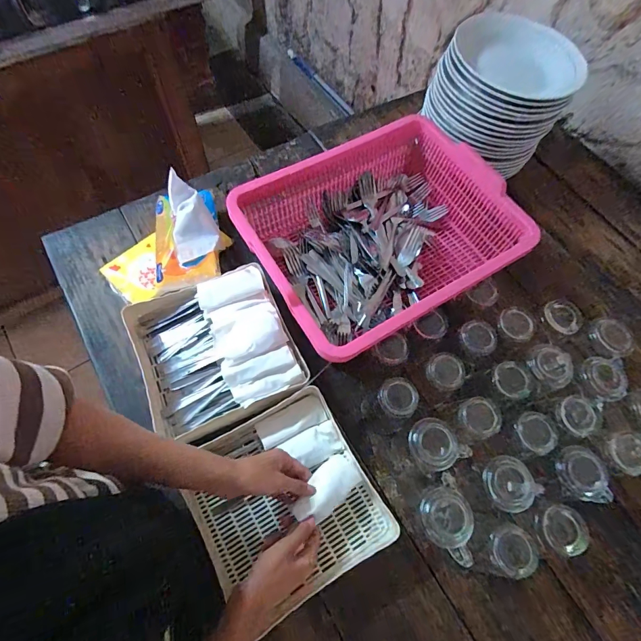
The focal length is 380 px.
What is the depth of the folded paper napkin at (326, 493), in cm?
48.3
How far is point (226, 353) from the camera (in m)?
0.518
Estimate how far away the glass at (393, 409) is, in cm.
53.3
